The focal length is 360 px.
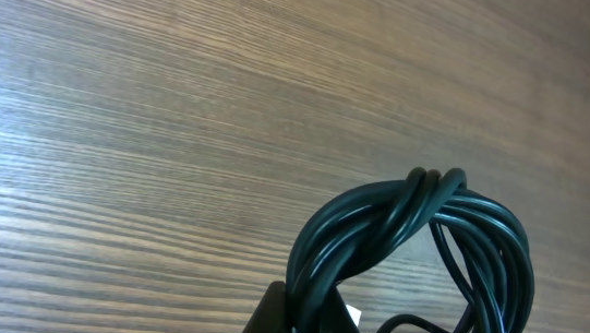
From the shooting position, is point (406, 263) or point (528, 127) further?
point (528, 127)

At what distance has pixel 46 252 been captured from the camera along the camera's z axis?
21.0 centimetres

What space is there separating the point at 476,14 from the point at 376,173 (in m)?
0.218

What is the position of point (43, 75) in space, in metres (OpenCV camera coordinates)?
(-0.157, -0.056, 0.224)

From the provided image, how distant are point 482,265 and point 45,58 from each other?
26.5 cm

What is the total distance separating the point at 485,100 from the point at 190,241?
0.312m

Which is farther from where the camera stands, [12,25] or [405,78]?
[405,78]

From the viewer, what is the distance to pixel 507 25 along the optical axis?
385mm

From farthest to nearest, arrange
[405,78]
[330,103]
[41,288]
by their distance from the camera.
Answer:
[405,78] > [330,103] > [41,288]

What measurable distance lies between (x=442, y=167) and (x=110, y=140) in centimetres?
27.1

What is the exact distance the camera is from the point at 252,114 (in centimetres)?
26.7

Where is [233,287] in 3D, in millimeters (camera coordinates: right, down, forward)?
(-42, 84, 243)

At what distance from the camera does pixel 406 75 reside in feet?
1.062

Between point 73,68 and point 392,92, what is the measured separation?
0.243m

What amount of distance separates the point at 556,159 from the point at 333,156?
0.275 m

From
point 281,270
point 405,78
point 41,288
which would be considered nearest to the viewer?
point 41,288

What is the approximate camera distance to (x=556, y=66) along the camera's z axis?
40.4 centimetres

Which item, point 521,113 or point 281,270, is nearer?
point 281,270

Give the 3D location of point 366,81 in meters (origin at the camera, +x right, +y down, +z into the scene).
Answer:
(0.063, -0.074, 0.308)

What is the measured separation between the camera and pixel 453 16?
0.357 m

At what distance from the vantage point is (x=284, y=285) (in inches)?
3.54

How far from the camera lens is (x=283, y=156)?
270mm

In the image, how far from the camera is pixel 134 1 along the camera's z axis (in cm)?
25.1
